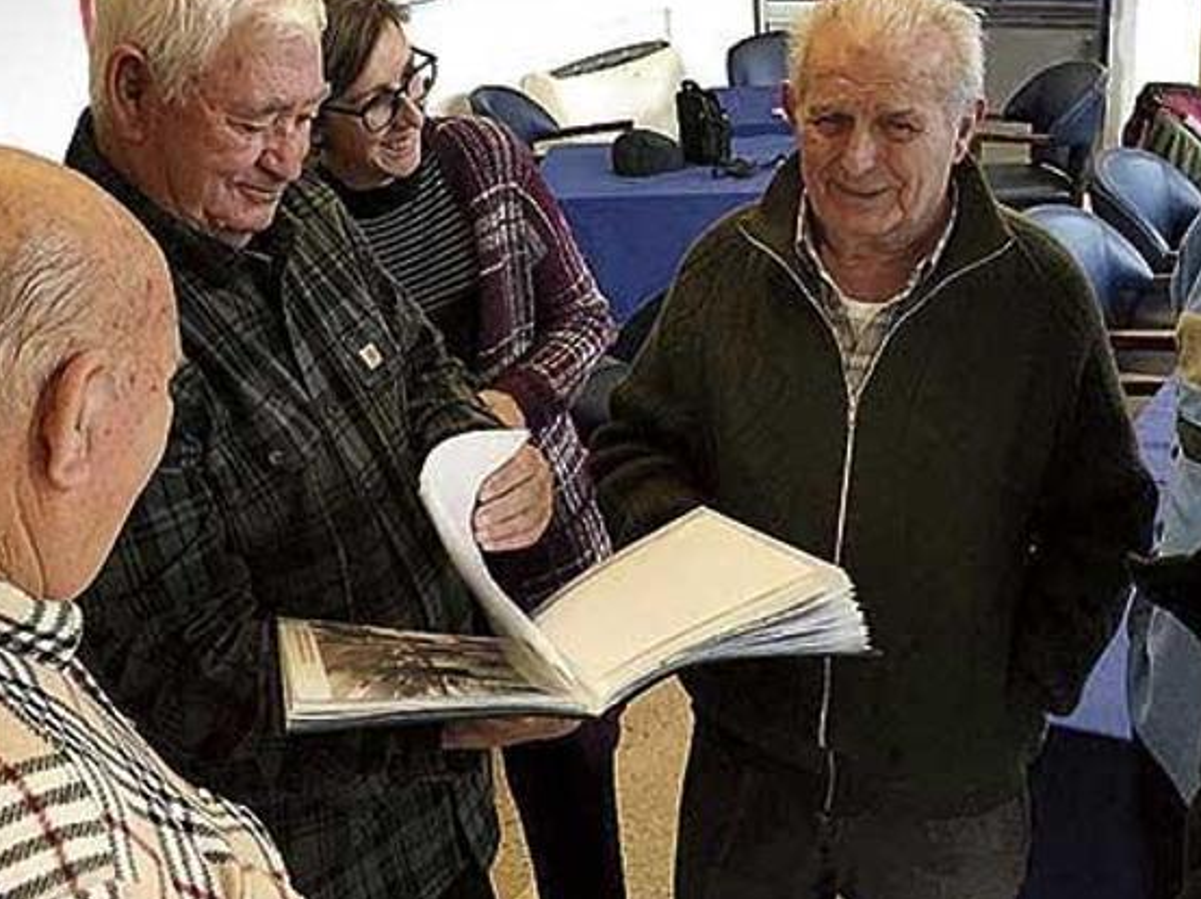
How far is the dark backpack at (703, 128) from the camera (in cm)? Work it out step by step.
Endpoints: (691, 79), (702, 166)
True size ≈ 24.8 cm
Size in pixels = sqrt((702 - 691)^2 + (166 - 79)^2) = 88 px
Focal length ≈ 1670 px
Distance = focal length * true size / size in pixels = 1670 * 24.8 / 88 = 470.6 cm
